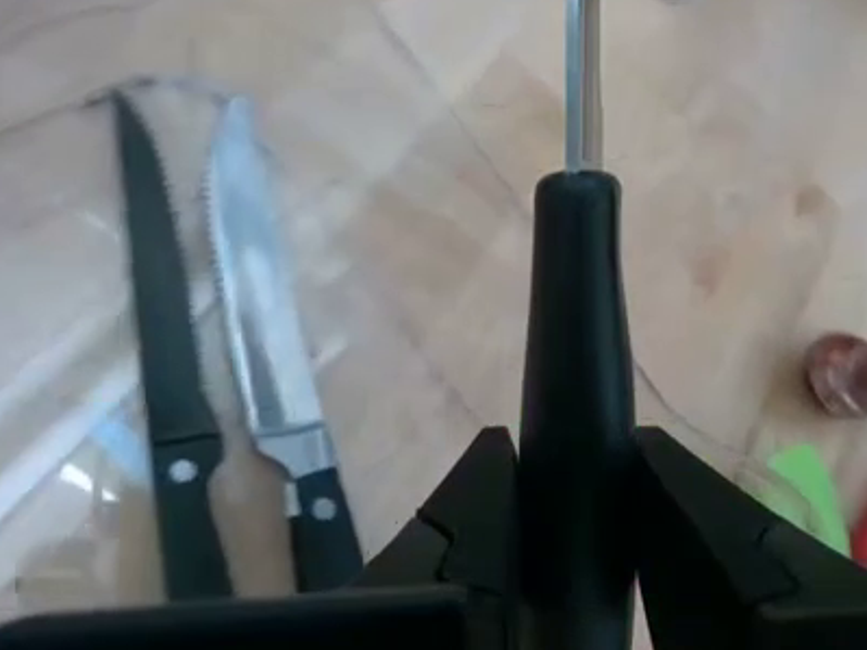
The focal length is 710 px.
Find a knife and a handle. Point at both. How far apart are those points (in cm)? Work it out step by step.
Knife: pixel (272, 366), depth ≈ 21.0 cm
Handle: pixel (324, 544), depth ≈ 19.9 cm
Offset across the image ≈ 5.3 cm
Depth offset = 21.0 - 19.9 = 1.1 cm
Distance = √(offset across the image² + depth offset²) = √(5.3² + 1.1²) = 5.4 cm
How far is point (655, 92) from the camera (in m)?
0.32
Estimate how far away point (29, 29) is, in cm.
21.3
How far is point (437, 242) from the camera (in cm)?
25.6
